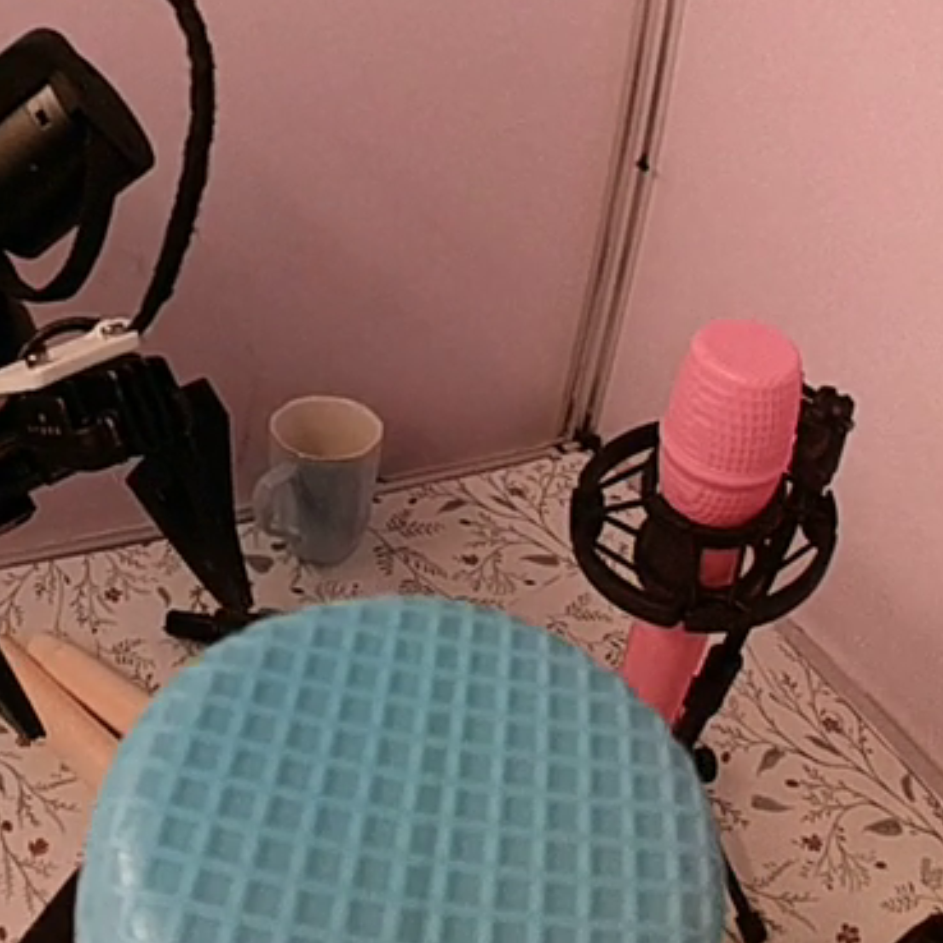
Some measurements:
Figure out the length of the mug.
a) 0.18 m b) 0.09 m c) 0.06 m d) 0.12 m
d
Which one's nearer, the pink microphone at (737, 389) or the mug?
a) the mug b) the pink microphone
b
